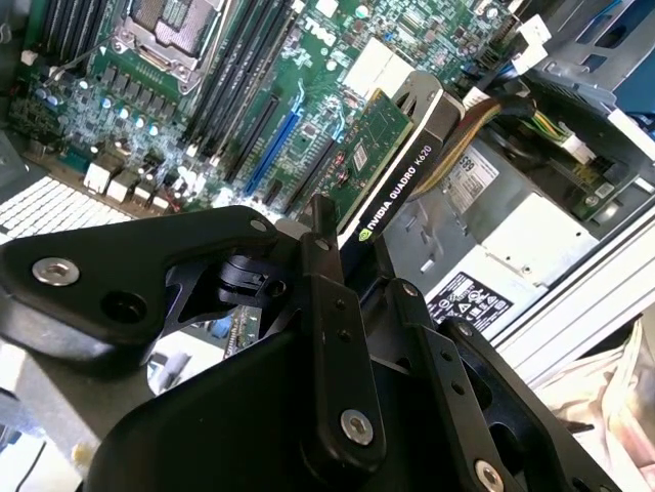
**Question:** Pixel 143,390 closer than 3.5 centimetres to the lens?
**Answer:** no

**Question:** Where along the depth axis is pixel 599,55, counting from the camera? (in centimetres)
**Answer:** 23.7 centimetres

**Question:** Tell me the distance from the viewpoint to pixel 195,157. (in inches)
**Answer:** 14.4 inches

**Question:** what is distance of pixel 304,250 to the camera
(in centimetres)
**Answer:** 11.2 centimetres

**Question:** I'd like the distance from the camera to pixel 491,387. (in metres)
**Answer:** 0.103 metres

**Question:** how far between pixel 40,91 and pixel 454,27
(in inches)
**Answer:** 13.4 inches

